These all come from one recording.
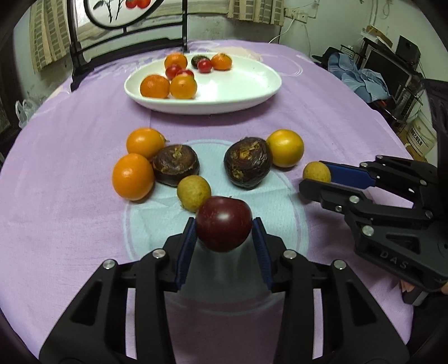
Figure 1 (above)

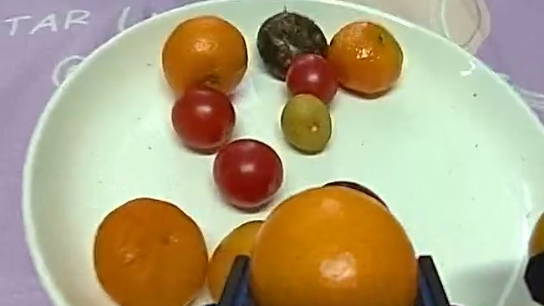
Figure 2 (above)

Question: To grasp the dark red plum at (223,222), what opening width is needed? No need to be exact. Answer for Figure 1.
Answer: 0.03 m

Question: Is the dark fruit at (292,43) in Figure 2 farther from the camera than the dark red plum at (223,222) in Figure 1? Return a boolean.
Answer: true

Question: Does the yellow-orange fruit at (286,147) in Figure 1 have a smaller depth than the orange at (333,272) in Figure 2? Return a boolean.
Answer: false

